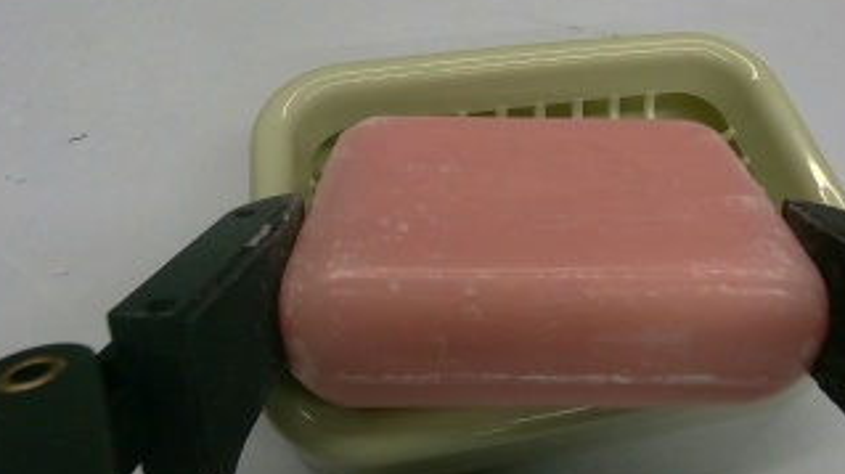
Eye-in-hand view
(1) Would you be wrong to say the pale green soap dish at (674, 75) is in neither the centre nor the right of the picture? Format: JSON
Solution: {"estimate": "yes"}
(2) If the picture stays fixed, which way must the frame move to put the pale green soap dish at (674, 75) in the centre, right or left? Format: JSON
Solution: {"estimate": "right"}
